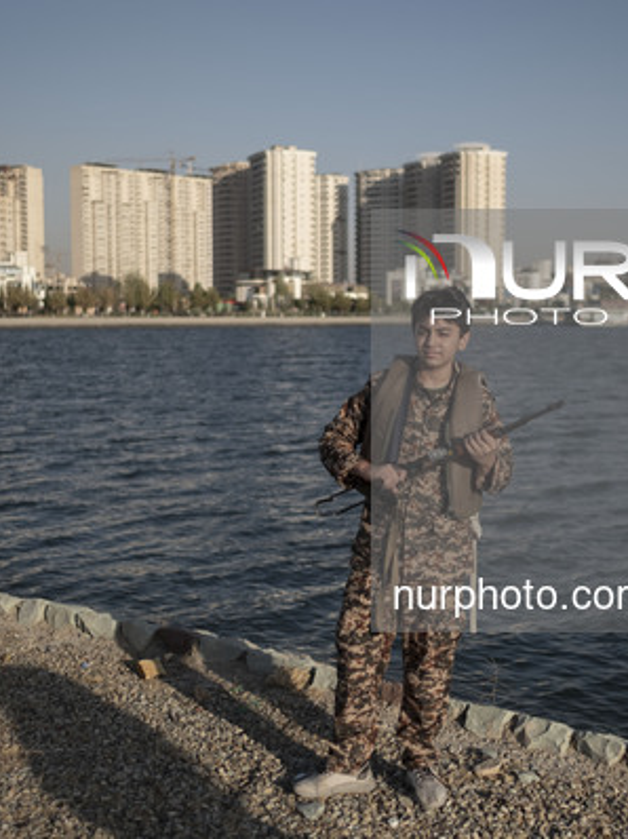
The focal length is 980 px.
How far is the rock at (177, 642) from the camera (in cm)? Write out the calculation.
Opposite edges: (154, 634), (194, 646)
Actual span ≈ 30.4 cm
Span in the image = sqrt((194 - 154)^2 + (646 - 634)^2) = 42 px
Distance = focal length * actual span / span in the image = 980 * 30.4 / 42 = 709.3 cm
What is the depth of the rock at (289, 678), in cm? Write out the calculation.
Opposite edges: (266, 677), (311, 679)
Actual span ≈ 30.1 cm
Span in the image = sqrt((311 - 266)^2 + (679 - 677)^2) = 45 px
Distance = focal length * actual span / span in the image = 980 * 30.1 / 45 = 655.5 cm
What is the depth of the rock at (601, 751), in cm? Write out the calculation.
Opposite edges: (575, 738), (624, 754)
Actual span ≈ 29.1 cm
Span in the image = sqrt((624 - 575)^2 + (754 - 738)^2) = 52 px
Distance = focal length * actual span / span in the image = 980 * 29.1 / 52 = 548.4 cm
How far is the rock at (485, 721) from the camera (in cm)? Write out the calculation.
Opposite edges: (463, 716), (509, 726)
Actual span ≈ 28.1 cm
Span in the image = sqrt((509 - 463)^2 + (726 - 716)^2) = 47 px
Distance = focal length * actual span / span in the image = 980 * 28.1 / 47 = 585.9 cm
